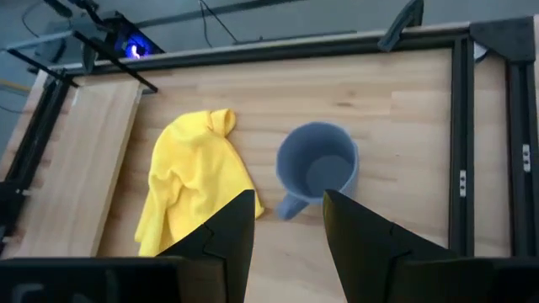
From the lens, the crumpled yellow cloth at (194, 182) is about 41.6 cm away.
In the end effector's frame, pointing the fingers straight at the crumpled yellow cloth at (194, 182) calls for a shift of 12.7 cm to the left and 13.1 cm down.
